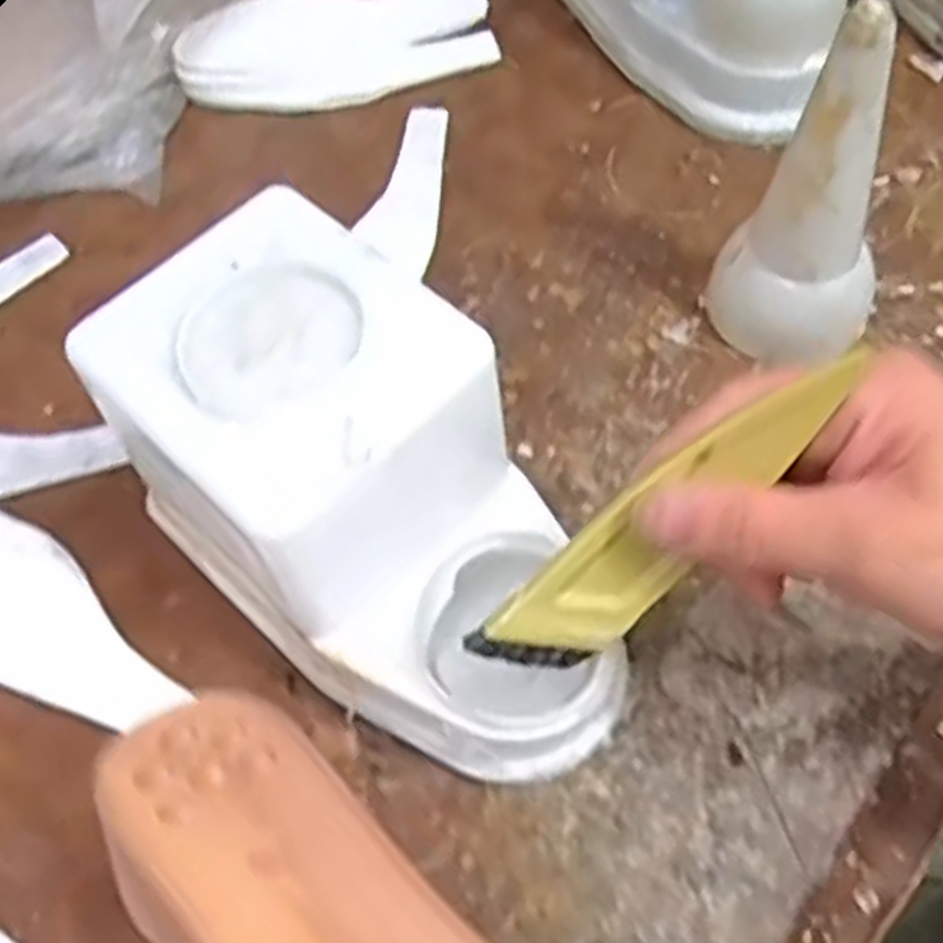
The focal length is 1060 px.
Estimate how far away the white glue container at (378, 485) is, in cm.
37.3
